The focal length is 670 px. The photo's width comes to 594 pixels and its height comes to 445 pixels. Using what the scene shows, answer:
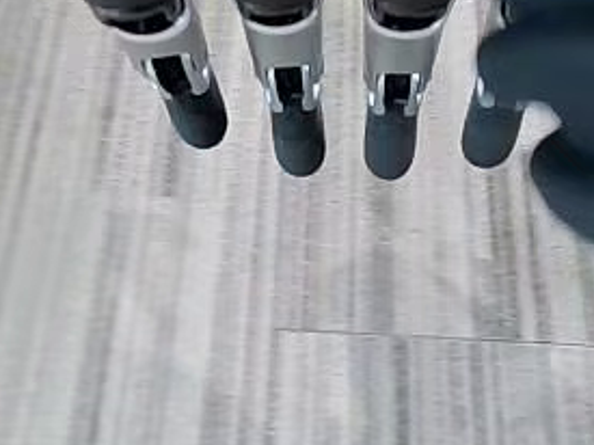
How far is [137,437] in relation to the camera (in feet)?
1.676

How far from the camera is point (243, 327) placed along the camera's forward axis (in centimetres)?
54.6

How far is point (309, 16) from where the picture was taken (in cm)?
13.5

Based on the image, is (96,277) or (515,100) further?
(96,277)

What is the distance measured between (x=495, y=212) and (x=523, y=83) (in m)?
0.546

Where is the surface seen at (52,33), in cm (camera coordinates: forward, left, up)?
(67.1, 22.6, 17.6)

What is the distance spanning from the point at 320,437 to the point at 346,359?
0.063 m

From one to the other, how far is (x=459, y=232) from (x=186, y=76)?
0.473 meters

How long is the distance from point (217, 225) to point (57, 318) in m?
0.144

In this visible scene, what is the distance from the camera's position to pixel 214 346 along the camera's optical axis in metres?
0.540

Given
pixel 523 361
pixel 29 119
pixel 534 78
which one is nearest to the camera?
pixel 534 78

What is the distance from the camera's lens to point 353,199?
1.953 ft

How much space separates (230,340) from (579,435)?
0.286 metres

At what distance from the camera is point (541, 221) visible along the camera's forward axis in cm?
58.3

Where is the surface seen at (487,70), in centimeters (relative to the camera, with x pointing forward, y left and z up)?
(7.0, -2.0, 1.6)

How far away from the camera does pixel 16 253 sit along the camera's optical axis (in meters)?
0.573

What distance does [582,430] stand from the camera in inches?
20.00

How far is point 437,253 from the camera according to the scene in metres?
0.572

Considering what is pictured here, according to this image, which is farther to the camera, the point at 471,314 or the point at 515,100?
the point at 471,314

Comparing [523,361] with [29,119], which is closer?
[523,361]

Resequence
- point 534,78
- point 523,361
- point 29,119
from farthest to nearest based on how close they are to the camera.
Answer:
point 29,119, point 523,361, point 534,78

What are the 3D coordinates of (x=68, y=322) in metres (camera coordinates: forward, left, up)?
(0.548, 0.177, -0.080)
